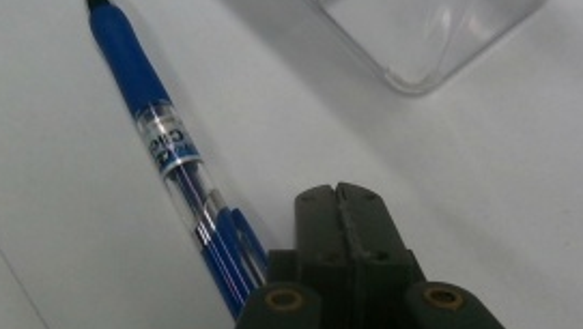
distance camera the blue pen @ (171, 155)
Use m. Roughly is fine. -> 0.13m
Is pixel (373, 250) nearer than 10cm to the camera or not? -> Yes
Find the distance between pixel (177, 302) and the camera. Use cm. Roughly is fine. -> 12cm
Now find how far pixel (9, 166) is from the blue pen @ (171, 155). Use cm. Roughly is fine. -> 5cm
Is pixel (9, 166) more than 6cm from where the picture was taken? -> Yes
